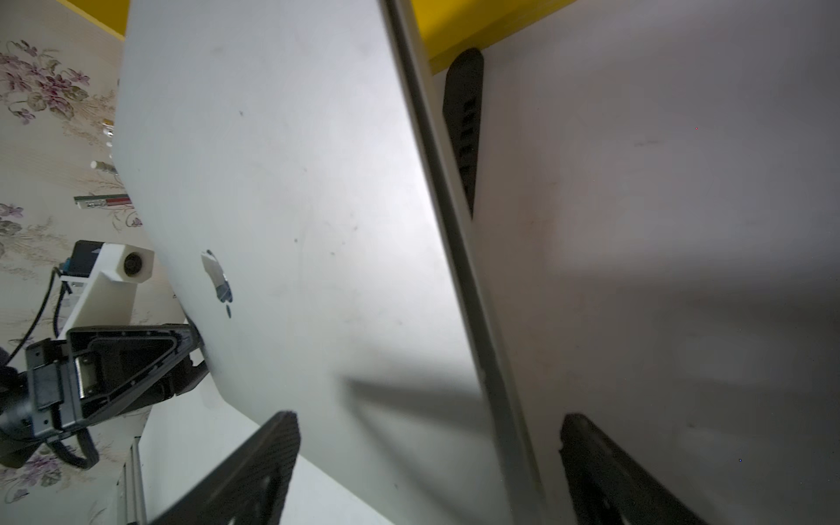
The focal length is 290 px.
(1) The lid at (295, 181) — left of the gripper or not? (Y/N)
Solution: Y.
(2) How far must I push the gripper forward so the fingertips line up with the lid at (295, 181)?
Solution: 1.6 cm.
